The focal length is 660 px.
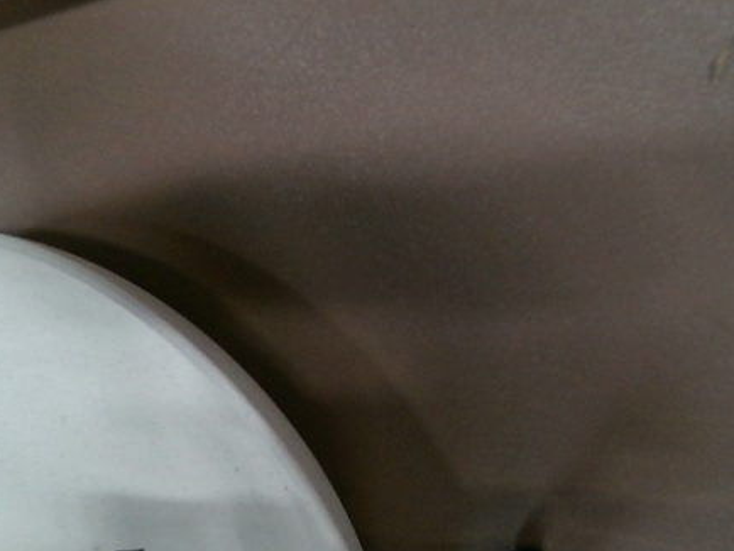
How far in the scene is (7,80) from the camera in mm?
161

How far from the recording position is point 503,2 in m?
0.116

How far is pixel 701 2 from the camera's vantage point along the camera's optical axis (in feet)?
0.343

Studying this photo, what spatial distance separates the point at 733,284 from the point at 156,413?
0.433 ft

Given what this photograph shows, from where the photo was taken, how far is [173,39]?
0.463 ft

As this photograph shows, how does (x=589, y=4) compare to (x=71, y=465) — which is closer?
(x=589, y=4)

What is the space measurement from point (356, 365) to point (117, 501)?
0.088 metres

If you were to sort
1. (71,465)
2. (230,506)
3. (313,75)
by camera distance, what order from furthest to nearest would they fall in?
(71,465) > (230,506) > (313,75)

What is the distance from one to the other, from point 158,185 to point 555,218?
0.088 meters

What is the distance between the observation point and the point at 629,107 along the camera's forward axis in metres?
0.112

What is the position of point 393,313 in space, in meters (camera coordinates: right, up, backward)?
(0.005, -0.008, -0.137)

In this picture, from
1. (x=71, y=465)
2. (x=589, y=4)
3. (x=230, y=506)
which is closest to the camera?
(x=589, y=4)

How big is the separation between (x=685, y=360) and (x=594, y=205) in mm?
33

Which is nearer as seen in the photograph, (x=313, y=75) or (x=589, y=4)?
(x=589, y=4)

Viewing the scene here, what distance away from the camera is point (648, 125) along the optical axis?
11.1 centimetres

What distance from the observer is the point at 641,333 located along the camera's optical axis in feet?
0.390

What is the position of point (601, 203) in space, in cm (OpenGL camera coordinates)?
(4.2, 1.3, -11.7)

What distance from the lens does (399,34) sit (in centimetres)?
12.3

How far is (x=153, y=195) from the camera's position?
0.153 meters

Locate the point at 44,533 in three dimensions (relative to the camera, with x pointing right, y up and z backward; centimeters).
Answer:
(-9.9, -7.9, -19.5)

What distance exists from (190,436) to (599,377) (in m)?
0.099

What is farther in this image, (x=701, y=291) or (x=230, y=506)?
(x=230, y=506)
